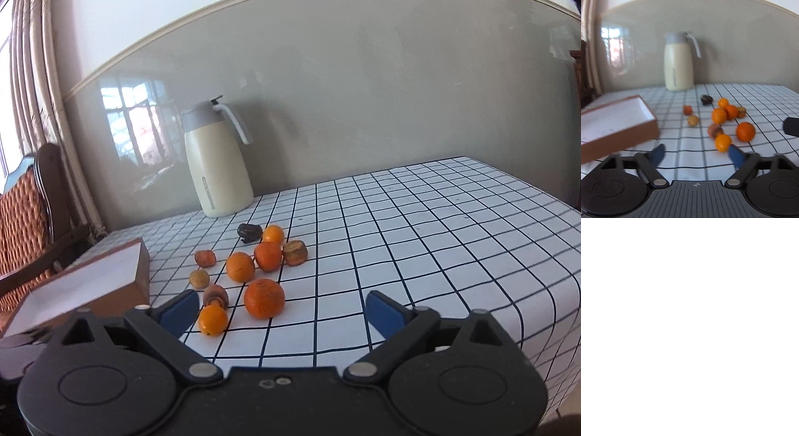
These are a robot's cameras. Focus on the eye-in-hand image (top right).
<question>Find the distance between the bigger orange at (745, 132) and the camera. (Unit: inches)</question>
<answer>9 in.</answer>
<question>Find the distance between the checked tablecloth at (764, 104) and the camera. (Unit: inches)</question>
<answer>16 in.</answer>
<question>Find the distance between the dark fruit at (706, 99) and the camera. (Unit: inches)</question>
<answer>16 in.</answer>
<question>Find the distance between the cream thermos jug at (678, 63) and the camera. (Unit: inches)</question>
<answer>20 in.</answer>
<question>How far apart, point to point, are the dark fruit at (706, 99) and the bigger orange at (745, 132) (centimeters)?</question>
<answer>20 cm.</answer>
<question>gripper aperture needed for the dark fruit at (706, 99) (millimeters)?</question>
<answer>40 mm.</answer>
